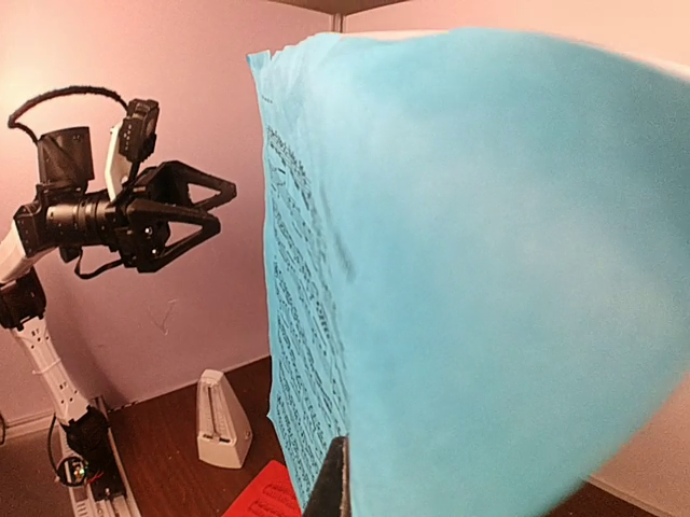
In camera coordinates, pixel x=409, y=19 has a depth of seventy-two centimetres.
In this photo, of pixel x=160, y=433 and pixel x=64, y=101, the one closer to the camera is pixel x=64, y=101.
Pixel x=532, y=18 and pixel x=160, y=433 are one hundred twelve centimetres apart.
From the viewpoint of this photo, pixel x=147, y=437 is sixty-four centimetres away.
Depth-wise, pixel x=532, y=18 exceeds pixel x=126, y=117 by twenty-six centimetres.
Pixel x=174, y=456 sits sixty-one centimetres from the camera.
